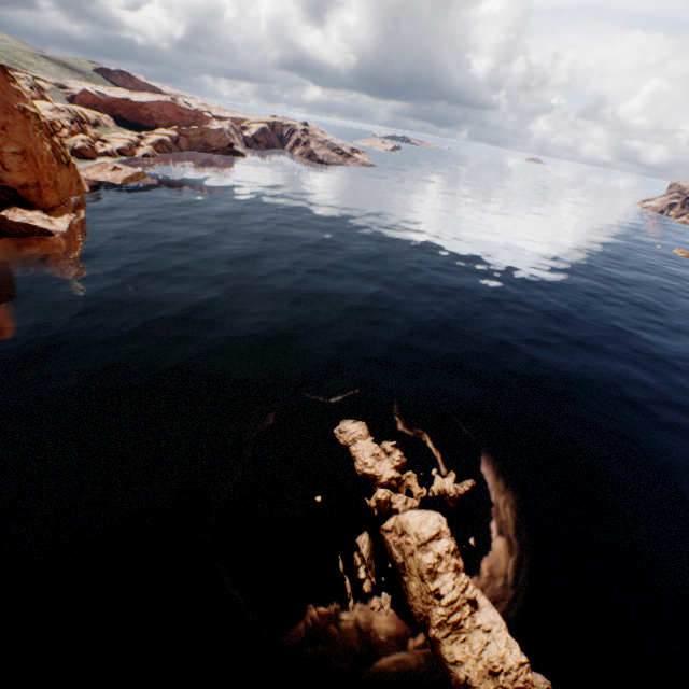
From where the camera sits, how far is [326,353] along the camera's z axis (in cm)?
3216

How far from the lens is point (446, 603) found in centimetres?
1518

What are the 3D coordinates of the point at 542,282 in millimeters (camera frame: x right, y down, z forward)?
(31951, -10012, 55719)

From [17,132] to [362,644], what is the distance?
6840 cm

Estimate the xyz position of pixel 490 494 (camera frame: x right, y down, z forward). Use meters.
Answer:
(9.45, 9.73, 22.31)

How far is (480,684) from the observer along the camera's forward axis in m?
13.9

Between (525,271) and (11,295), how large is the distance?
6846 centimetres

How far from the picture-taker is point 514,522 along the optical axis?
20938 mm

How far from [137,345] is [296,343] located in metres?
13.6

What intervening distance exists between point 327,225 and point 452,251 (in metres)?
23.6

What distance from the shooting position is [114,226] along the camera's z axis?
50.1 metres

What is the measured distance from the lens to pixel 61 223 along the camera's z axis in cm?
4784

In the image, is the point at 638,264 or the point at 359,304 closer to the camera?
the point at 359,304

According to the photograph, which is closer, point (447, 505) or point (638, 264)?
point (447, 505)

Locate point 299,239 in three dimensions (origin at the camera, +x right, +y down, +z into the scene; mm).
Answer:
(-7327, -17215, 56500)

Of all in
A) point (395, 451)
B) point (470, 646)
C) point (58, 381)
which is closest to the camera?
point (470, 646)

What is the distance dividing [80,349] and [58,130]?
265ft

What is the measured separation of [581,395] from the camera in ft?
106

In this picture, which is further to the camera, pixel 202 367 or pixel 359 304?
pixel 359 304

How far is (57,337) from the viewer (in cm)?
2883

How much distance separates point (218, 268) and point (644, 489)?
152 feet

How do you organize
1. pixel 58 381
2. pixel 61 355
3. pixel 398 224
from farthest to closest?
pixel 398 224 → pixel 61 355 → pixel 58 381

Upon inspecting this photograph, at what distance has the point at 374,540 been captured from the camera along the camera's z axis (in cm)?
1889
